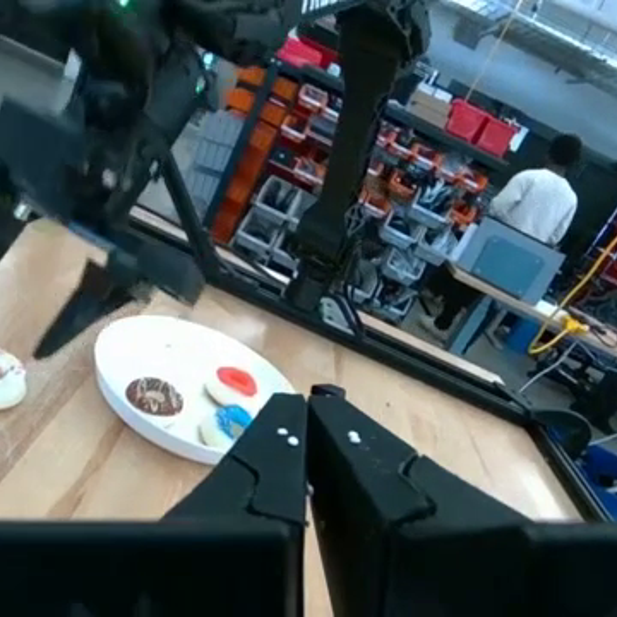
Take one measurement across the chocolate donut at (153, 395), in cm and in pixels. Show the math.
Actual size ≈ 4.7 cm
Edges: (127, 387), (182, 406)
Apparent size = √((182 - 127)² + (406 - 387)²) = 58 px
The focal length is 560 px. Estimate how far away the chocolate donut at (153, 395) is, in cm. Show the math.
Depth = focal length × actual size / apparent size = 560 × 4.7 / 58 = 45.4 cm
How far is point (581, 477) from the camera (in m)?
0.675
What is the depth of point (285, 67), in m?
2.339
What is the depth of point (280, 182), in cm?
242.1
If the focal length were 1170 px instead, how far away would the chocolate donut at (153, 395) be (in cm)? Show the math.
Depth = focal length × actual size / apparent size = 1170 × 4.7 / 58 = 94.8 cm
